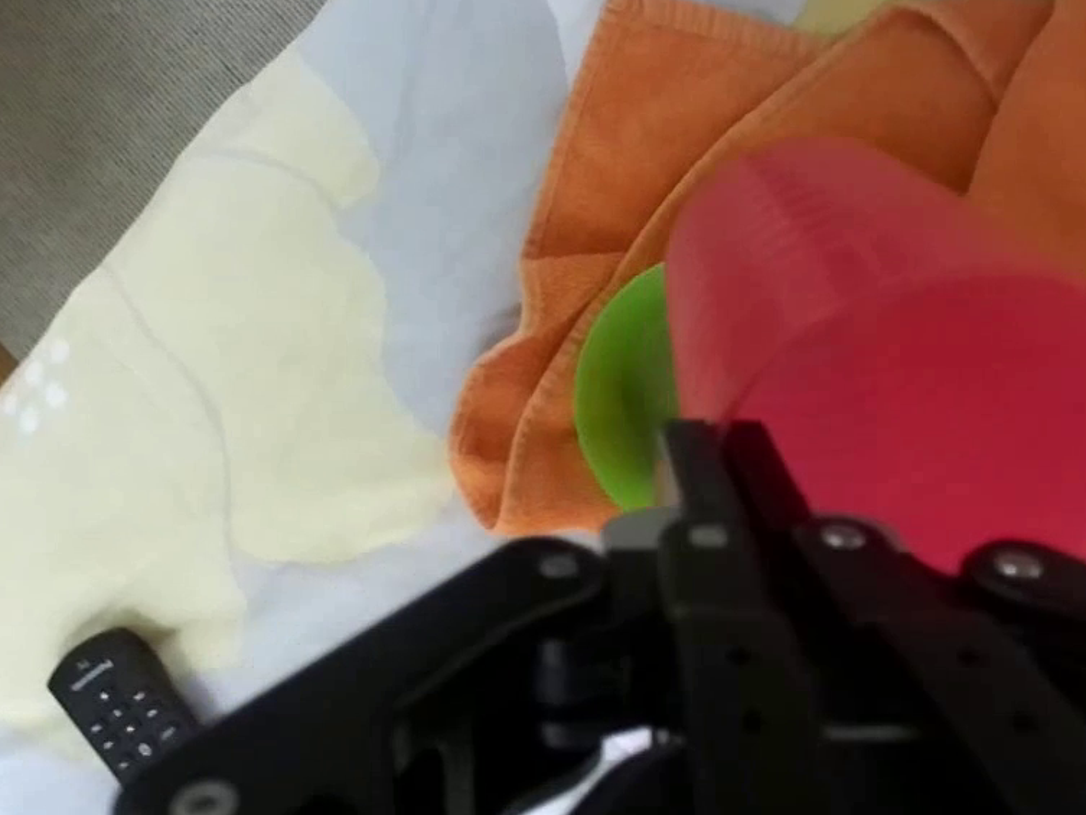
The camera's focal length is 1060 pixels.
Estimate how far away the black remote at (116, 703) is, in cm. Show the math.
Physical span ≈ 5.0 cm
Edges: (79, 729), (165, 671)
Apparent span = sqrt((165 - 79)^2 + (729 - 671)^2) = 104 px
Depth = focal length * physical span / apparent span = 1060 * 5.0 / 104 = 51.0 cm
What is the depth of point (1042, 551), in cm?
12.1
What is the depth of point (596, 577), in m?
0.121
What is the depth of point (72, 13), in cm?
124.0
